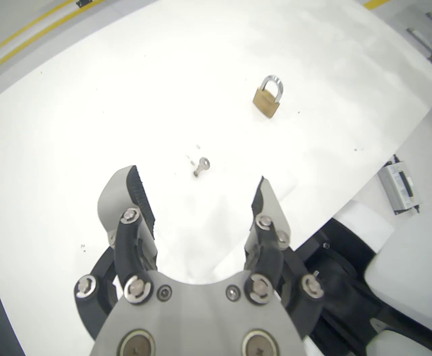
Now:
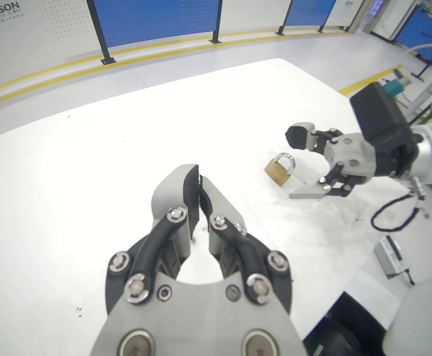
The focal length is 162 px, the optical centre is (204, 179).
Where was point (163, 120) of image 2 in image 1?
[137, 56]
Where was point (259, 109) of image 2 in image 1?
[251, 26]
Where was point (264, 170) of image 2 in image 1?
[252, 102]
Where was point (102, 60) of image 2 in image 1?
[77, 2]
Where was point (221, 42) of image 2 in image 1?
out of view
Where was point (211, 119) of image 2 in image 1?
[192, 46]
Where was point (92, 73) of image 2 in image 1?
[70, 21]
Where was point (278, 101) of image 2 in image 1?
[276, 13]
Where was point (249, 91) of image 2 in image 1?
[240, 4]
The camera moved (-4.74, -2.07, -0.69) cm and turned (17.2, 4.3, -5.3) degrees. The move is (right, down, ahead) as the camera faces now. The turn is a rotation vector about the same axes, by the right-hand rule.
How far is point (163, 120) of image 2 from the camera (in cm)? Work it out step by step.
Match in image 1: (137, 56)
Lens distortion: too large to triangulate
Depth by eye ≈ 37.3 cm
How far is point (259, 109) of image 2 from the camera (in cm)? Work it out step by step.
Match in image 1: (251, 26)
Lens distortion: too large to triangulate
Depth by eye ≈ 42.5 cm
